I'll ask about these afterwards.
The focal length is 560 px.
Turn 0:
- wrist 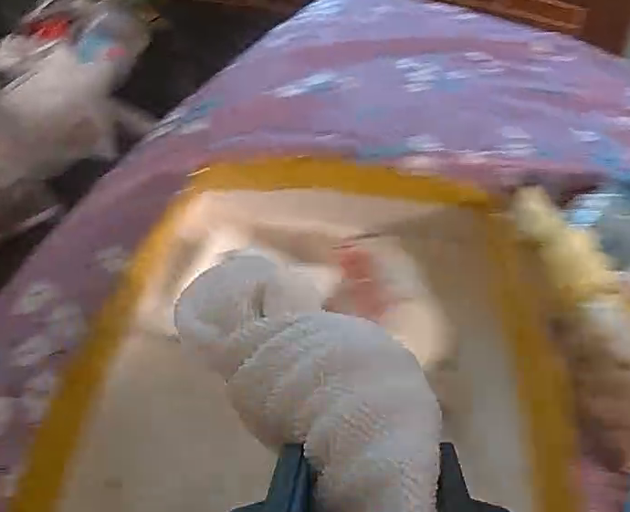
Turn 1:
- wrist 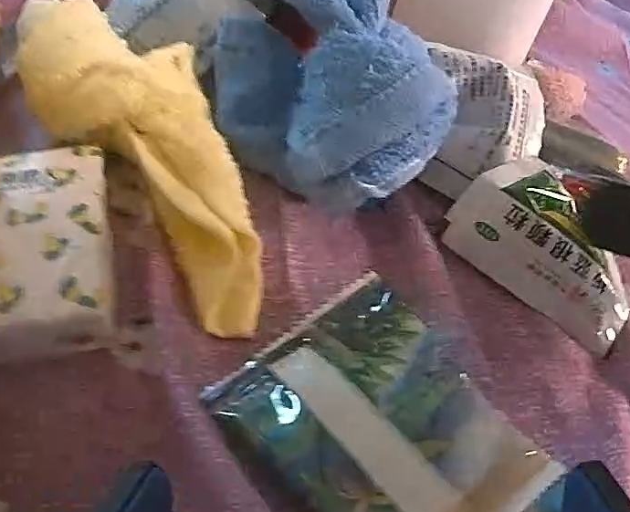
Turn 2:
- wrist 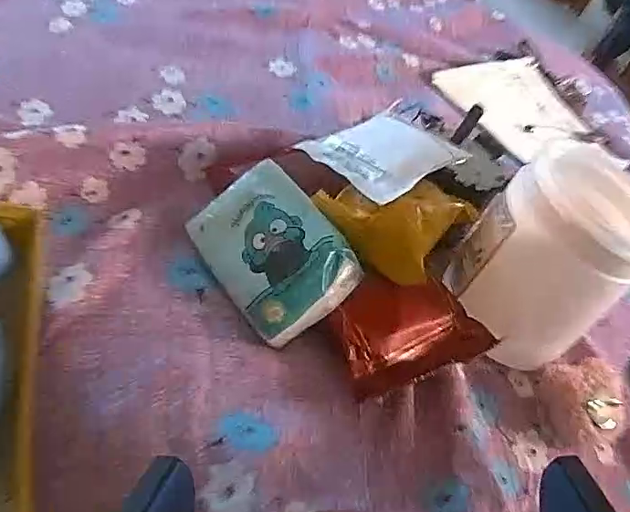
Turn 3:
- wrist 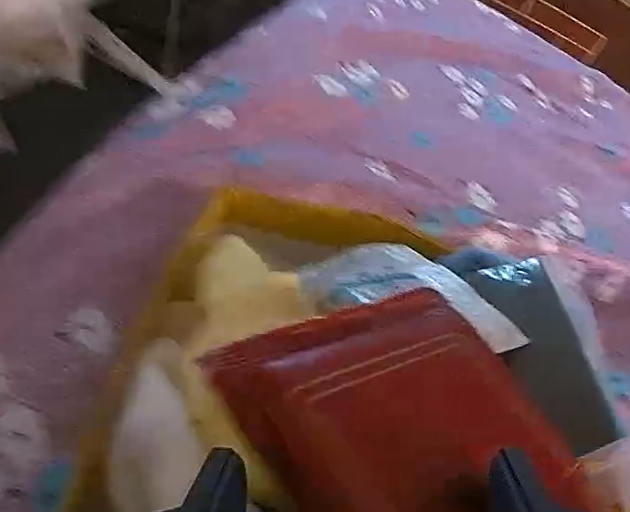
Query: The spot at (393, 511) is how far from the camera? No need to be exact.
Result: 10 centimetres.
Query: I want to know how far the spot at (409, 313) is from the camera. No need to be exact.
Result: Its depth is about 15 centimetres.
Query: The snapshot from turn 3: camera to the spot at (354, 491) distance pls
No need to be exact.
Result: I'd say 10 centimetres.
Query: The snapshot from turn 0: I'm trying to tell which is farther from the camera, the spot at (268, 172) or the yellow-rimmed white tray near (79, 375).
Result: The spot at (268, 172) is the farther one.
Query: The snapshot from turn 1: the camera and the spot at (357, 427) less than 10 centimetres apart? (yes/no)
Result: No
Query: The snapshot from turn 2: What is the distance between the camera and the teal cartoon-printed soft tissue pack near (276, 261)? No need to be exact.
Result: 25 centimetres, roughly.
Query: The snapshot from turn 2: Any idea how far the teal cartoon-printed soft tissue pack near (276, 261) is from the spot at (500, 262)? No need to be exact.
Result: 11 centimetres
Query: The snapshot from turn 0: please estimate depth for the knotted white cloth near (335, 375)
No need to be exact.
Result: The camera is 12 centimetres from the knotted white cloth near (335, 375).
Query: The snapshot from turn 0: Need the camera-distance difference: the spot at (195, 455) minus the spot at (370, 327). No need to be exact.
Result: Approximately 8 centimetres.
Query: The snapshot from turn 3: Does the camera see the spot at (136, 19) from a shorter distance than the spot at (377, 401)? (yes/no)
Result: No
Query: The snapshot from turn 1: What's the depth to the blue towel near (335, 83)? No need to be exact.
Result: I'd say 20 centimetres.
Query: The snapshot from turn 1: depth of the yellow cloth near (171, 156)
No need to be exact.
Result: About 19 centimetres from the camera.
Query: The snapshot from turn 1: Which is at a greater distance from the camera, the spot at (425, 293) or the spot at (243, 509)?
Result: It would be the spot at (425, 293).
